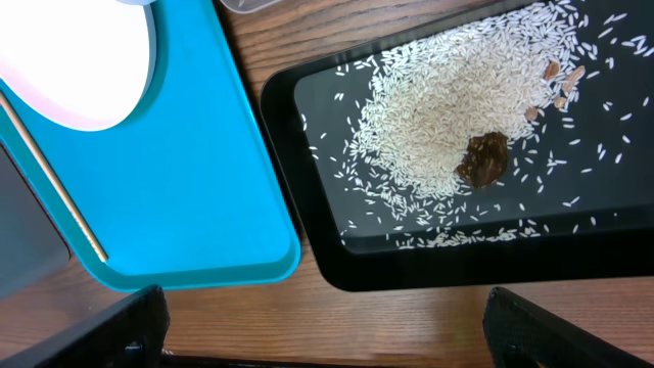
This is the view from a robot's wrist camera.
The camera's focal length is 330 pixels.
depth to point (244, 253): 349mm
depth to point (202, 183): 324mm
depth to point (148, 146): 323mm
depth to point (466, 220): 267mm
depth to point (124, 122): 318mm
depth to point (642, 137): 212mm
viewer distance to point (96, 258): 411mm
